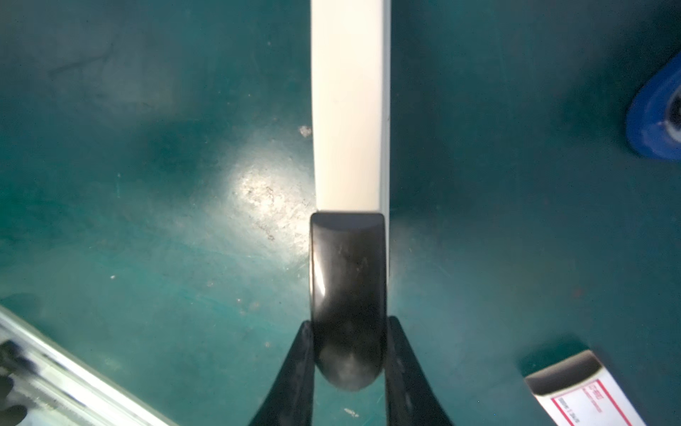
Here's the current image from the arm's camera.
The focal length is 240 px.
Judging by eye, the spot at (369, 152) is 71 mm from the camera.
When the spot at (246, 97) and the spot at (130, 240) are compared by camera distance, the farther is the spot at (130, 240).
In this image, the depth of the spot at (233, 394) is roughly 184 mm.
The spot at (620, 50) lies at roughly 98 mm from the camera.
The spot at (221, 68) appears at a camera distance of 118 mm.
Along the camera's viewing axis, the spot at (551, 87) is 104 mm out.
